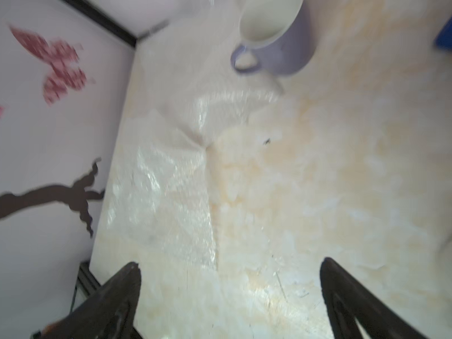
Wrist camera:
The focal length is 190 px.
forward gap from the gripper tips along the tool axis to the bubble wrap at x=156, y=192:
316 mm
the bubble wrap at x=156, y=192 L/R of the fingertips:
left
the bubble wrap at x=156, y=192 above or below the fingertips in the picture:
above
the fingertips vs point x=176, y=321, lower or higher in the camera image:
higher
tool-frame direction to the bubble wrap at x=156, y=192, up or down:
down
